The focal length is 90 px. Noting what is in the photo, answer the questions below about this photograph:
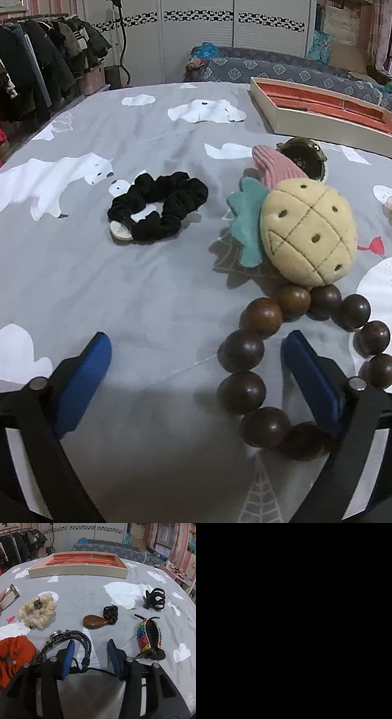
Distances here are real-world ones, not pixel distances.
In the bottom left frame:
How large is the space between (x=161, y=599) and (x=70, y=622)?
0.652 feet

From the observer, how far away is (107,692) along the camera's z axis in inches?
3.40

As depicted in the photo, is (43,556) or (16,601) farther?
(43,556)

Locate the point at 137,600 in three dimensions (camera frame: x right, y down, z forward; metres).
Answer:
(0.092, -0.047, 0.200)

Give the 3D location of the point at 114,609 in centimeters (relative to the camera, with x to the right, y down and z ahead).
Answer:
(2.9, -2.0, 15.4)

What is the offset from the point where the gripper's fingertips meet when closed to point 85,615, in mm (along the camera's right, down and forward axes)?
(-13, -44, 29)

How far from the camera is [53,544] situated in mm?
2222

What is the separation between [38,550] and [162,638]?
9.946 ft

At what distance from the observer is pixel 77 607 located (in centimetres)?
16.8

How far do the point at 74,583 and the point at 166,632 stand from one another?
24.2 centimetres

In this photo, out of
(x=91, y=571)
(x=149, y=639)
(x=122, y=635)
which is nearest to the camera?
(x=149, y=639)

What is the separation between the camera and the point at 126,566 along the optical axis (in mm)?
253

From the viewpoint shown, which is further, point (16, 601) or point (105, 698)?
point (16, 601)

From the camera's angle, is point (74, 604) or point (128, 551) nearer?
point (74, 604)

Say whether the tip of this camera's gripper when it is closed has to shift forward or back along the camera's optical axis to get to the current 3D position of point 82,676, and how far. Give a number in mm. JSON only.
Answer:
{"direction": "back", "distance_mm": 33}

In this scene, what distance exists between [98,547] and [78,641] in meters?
1.57

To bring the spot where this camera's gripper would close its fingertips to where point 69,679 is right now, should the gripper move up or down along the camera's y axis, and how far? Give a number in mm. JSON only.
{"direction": "down", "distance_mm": 37}

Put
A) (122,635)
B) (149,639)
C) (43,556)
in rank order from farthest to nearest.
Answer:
1. (43,556)
2. (122,635)
3. (149,639)

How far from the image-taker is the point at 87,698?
80mm

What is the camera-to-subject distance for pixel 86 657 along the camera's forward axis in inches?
4.27

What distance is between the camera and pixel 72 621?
0.485ft

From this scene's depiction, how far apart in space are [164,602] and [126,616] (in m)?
0.10

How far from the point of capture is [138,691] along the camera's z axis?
0.137ft

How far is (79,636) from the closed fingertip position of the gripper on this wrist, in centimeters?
2.0

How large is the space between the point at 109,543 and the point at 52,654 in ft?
11.06

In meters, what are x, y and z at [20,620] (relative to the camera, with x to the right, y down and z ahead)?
(-0.152, -0.001, 0.136)

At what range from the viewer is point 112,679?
9.7 centimetres
